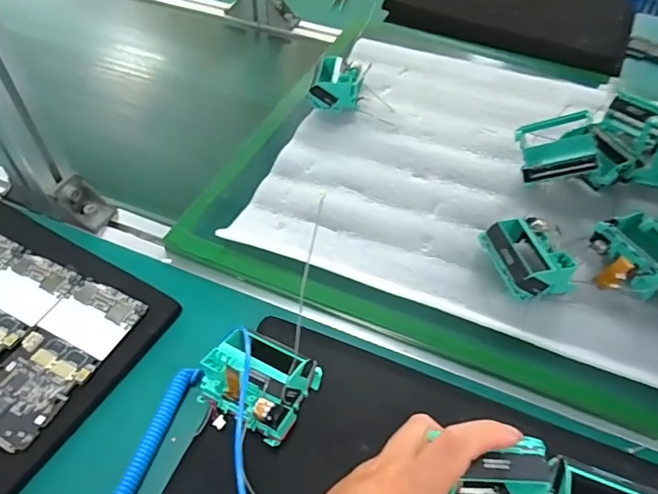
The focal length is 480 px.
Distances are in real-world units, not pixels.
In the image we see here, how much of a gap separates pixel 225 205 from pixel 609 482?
377 mm

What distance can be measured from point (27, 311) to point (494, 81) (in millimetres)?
596

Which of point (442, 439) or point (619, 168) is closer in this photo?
point (442, 439)

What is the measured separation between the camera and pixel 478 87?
0.633 m

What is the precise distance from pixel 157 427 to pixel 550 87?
0.615 metres

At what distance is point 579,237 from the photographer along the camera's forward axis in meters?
0.448

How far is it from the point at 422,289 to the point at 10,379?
327 mm

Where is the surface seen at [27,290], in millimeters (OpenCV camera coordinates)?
(-253, 36, 406)

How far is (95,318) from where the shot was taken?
0.392 m

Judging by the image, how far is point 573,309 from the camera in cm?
40.7

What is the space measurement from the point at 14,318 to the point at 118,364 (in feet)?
0.318

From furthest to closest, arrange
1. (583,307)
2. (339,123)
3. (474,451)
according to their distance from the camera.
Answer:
(339,123) → (583,307) → (474,451)

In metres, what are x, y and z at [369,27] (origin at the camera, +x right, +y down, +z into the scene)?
(0.064, -0.342, 0.755)

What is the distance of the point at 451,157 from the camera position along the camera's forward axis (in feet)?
1.745

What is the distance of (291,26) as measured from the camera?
748 mm

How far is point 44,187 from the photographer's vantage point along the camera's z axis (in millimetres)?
451

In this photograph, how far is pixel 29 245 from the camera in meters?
0.435

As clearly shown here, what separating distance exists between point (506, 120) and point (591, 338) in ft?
0.952

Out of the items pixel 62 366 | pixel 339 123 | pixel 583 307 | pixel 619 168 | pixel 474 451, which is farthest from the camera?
pixel 339 123

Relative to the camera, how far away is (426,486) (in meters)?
0.248

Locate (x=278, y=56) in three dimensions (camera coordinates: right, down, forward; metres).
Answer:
(-0.081, -0.308, 0.782)

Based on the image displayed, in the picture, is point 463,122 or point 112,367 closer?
point 112,367
